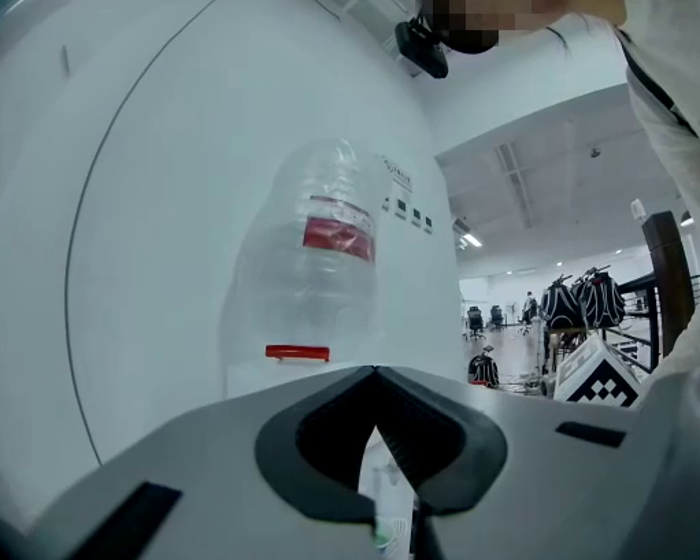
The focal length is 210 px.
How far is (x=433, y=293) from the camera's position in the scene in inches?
43.32

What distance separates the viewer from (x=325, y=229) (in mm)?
383

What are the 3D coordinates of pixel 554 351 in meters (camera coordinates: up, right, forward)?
(-1.138, 2.933, 2.101)

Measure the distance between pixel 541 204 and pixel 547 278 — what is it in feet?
5.829

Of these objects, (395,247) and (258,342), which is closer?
(258,342)

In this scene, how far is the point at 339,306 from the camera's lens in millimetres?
379

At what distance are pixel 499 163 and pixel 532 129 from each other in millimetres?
2232

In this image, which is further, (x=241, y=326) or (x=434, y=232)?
(x=434, y=232)

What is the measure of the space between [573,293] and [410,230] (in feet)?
7.289

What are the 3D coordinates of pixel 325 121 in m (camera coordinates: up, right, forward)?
(0.610, -0.114, 0.674)

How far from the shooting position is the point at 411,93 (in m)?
1.287

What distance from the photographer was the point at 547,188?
8.740 feet

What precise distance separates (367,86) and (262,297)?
1249mm

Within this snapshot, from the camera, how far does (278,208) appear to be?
0.408 metres

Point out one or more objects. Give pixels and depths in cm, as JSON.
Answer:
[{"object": "bottle", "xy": [313, 256], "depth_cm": 37.4}]

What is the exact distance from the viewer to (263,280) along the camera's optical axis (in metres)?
0.385

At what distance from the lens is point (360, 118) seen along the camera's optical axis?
81.7 cm
